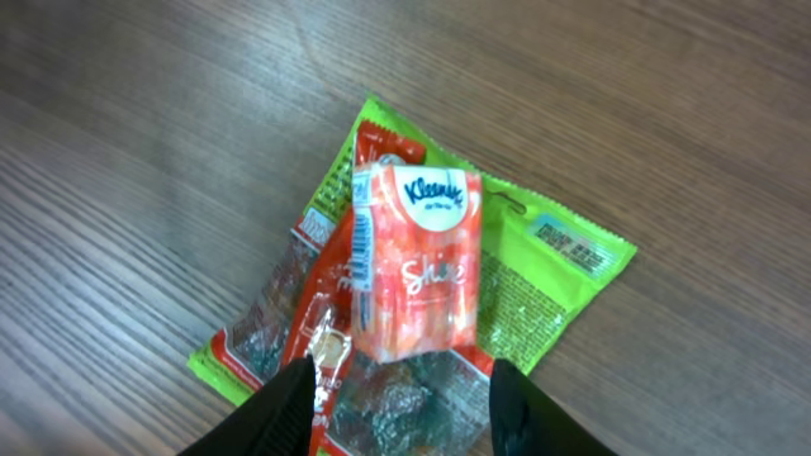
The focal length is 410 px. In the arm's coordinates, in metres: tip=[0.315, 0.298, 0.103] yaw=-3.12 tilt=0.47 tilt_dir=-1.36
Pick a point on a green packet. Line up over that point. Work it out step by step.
Green packet: pixel (553, 259)
Where the gripper would land: (416, 324)
Offset right in the image ≈ 0.062 m
Offset up in the image ≈ 0.023 m
Image right, in the arm's axes = (cos(yaw), sin(yaw)) = (cos(-3.12), sin(-3.12)) = (-1.000, -0.022)
Image up, in the arm's axes = (-sin(yaw), cos(yaw)) = (0.022, -1.000)
Move = offset right × image right + offset up × image up = 0.062 × (-1.000, -0.022) + 0.023 × (0.022, -1.000) = (-0.061, -0.024) m
Goal = tip + move = (0.315, 0.298) + (-0.061, -0.024) = (0.254, 0.274) m
Length of the move = √((-0.061)² + (-0.024)²) = 0.066 m
Lined up before moving (within 0.02 m)? 0.066 ≥ 0.02, so no
